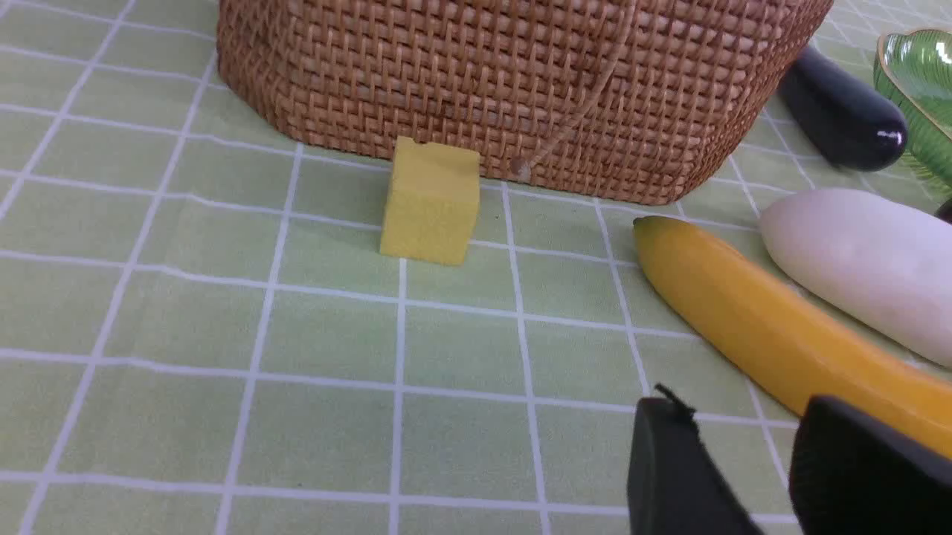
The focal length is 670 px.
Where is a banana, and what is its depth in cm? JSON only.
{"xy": [805, 357], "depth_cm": 24.5}
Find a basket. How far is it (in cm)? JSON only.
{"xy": [603, 93], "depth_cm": 27.0}
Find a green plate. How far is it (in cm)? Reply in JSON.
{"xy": [913, 54], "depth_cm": 53.0}
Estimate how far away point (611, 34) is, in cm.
24.8
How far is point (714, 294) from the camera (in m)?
0.263
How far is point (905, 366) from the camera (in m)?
0.247
